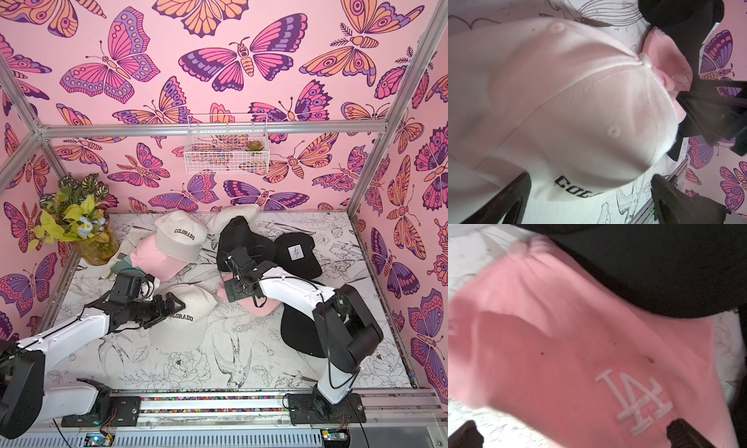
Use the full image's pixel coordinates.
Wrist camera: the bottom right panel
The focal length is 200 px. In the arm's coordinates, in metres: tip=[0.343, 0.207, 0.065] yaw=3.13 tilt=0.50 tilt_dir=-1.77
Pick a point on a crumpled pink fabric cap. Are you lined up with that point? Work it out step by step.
Crumpled pink fabric cap: at (556, 360)
Where the gripper would land: (572, 416)
Gap right in the picture ≈ -0.009 m
Gap up in the picture ≈ 0.026 m
Picture right, in the arm's axes = (cos(yaw), sin(yaw)) = (cos(3.13), sin(3.13)) = (-1.000, 0.012)
Picture up, in the arm's axes = (-sin(yaw), cos(yaw)) = (-0.012, -1.000)
Move = gap right × picture right + gap up × picture up = -0.009 × (-1.000, 0.012) + 0.026 × (-0.012, -1.000) = (0.009, -0.026) m
Target = tip + move = (0.343, 0.207) + (0.009, -0.026) = (0.352, 0.181) m
Distance to move = √(0.009² + (-0.026)²) = 0.028 m
Lined up (within 0.02 m)? 0.028 ≥ 0.02, so no
